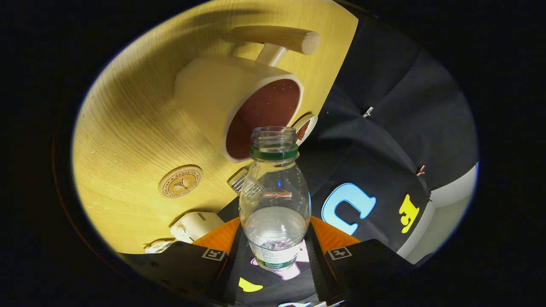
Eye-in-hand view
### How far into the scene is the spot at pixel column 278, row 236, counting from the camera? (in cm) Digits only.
9.2

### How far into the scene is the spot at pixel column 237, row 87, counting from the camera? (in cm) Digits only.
6.2

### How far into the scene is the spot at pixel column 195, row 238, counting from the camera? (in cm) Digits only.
24.5

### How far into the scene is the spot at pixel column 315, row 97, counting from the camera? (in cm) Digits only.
43.4

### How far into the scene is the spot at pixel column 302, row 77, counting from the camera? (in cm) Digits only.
26.2

